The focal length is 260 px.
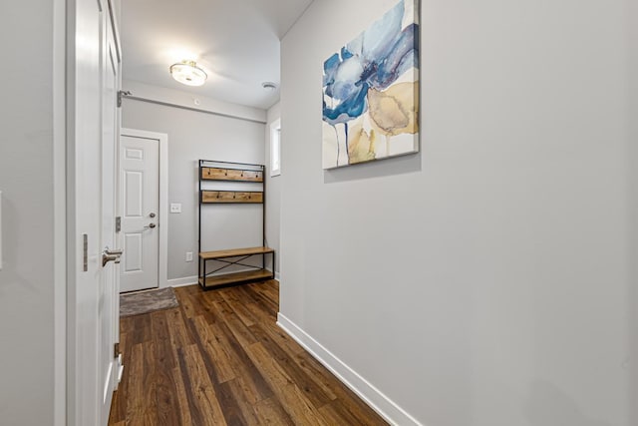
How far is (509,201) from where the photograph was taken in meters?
0.96

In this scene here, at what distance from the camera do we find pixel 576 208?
82 centimetres

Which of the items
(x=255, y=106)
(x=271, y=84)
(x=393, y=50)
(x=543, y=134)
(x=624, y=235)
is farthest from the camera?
(x=255, y=106)

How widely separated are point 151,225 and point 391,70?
134 inches

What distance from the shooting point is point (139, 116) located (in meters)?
3.33

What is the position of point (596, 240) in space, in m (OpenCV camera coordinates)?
(0.82, 0.08, 0.78)

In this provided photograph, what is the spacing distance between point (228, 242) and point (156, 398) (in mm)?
2554

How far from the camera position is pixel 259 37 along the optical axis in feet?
8.02

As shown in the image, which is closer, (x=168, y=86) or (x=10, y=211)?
(x=10, y=211)

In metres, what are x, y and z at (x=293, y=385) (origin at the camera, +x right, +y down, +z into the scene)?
(-0.16, 1.08, 1.65)

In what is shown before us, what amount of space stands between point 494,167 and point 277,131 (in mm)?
3436

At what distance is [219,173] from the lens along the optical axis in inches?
149

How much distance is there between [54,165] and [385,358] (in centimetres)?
155

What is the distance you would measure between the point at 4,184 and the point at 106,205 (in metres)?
0.77

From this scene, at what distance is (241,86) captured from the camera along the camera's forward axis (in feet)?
11.1

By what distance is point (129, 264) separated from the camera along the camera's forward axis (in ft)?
10.8

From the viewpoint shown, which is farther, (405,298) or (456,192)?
(405,298)

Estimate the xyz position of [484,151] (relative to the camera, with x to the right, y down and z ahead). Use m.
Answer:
(0.64, -0.24, 1.02)

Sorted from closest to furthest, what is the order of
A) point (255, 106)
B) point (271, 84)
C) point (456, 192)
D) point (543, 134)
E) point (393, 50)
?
point (543, 134) → point (456, 192) → point (393, 50) → point (271, 84) → point (255, 106)

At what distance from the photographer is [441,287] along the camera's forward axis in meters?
1.17

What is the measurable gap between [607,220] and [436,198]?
53 cm

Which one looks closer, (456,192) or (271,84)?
(456,192)

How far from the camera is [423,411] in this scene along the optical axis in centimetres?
123
